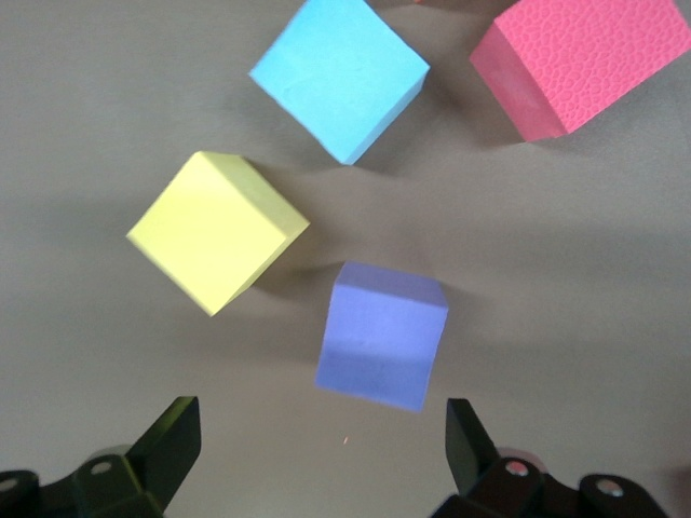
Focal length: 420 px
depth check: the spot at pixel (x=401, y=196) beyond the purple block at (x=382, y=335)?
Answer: Yes
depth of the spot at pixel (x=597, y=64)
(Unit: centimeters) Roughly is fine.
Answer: That's 18 cm.
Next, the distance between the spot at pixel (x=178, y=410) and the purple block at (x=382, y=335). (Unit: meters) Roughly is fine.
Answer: 0.11 m
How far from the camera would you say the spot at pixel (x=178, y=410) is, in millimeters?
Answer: The camera is 136 mm from the spot at pixel (x=178, y=410).
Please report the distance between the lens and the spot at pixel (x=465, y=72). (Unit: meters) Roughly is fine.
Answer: Maybe 0.24 m.
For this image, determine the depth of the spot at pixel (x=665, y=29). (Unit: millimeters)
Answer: The spot at pixel (x=665, y=29) sits about 174 mm away.
